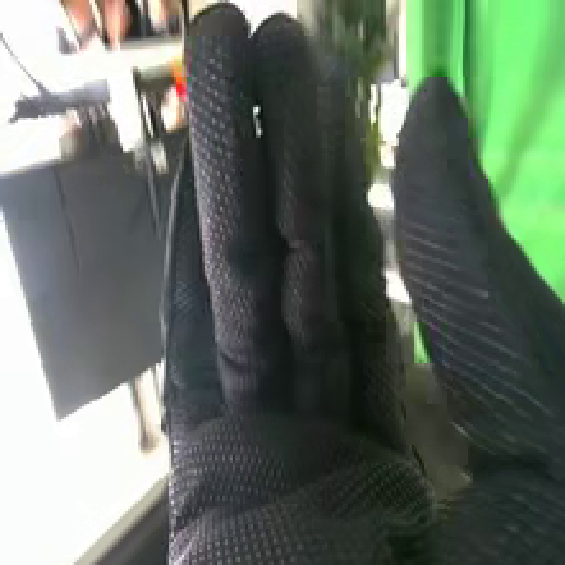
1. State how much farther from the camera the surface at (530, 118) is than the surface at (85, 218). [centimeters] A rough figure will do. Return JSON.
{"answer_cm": 48}
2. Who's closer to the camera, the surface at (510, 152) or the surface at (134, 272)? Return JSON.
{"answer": "surface at (134, 272)"}
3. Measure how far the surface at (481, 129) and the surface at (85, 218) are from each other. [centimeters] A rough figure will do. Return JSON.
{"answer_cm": 156}
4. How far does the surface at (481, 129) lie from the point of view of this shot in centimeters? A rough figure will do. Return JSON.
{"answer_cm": 131}
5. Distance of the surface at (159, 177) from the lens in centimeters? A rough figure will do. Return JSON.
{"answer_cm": 76}
